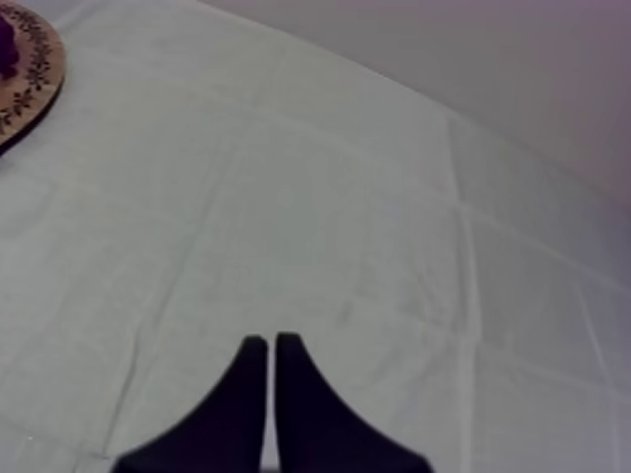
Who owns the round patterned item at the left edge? The photo can't show who owns it.
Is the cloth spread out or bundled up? It is spread out flat, with crease lines running across it.
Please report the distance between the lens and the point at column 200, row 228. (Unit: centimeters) about 35.1cm
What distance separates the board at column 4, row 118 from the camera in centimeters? about 35.6cm
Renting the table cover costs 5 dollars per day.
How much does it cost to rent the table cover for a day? It costs 5 dollars per day.
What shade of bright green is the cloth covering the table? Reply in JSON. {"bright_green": false, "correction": "The cloth is a plain whitish grey, not bright green."}
